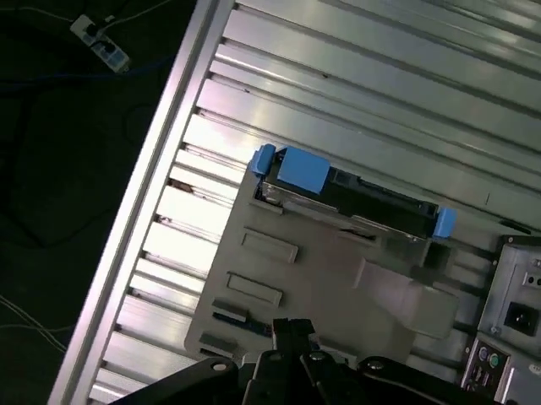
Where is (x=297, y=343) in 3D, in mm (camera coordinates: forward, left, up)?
(129, -11, -53)

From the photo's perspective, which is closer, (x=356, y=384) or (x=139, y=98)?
(x=356, y=384)

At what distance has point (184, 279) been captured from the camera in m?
0.344

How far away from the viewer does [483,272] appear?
1.135 ft

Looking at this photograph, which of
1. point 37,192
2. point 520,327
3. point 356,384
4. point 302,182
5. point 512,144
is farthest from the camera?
point 37,192

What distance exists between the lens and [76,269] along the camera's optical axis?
1154 mm

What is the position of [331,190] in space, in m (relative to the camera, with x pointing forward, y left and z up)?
(0.193, -0.036, 0.009)

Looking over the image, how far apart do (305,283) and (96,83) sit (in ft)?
3.813

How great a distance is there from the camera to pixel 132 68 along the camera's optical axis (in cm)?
117.3

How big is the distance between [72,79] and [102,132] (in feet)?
0.722

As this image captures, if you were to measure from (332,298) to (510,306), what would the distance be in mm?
171

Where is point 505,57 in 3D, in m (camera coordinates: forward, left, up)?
(0.353, -0.252, 0.158)

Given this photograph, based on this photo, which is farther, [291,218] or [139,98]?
[139,98]

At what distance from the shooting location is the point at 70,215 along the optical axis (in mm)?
1153

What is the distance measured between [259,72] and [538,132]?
0.989ft

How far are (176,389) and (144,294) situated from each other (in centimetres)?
27.3

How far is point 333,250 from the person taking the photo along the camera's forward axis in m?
0.337

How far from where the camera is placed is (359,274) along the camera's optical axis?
1.102 feet

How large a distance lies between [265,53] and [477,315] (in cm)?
35.4

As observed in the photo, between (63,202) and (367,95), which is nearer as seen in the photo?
(367,95)

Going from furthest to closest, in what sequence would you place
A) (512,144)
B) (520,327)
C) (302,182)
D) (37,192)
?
(37,192)
(512,144)
(520,327)
(302,182)

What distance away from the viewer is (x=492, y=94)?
352 mm

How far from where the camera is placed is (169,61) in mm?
1179
